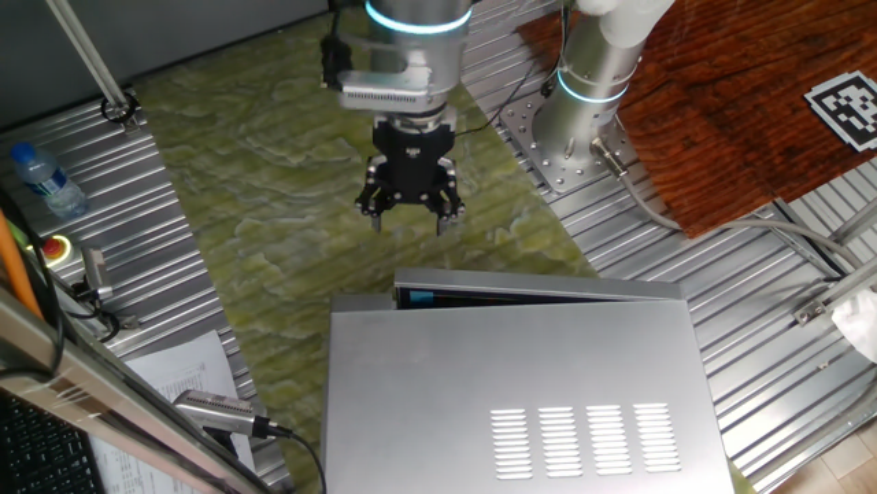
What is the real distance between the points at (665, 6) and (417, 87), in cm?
49.3
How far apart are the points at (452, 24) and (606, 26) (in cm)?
43.0
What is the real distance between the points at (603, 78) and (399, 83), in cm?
52.5
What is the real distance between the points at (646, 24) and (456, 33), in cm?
45.8
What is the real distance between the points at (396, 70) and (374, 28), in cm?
4.4
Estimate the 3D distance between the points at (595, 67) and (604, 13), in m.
0.446
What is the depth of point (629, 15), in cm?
90.9
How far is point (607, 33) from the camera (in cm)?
94.9
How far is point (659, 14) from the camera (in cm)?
92.8
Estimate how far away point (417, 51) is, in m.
0.594
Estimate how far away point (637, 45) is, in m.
0.984
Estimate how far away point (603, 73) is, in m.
1.023
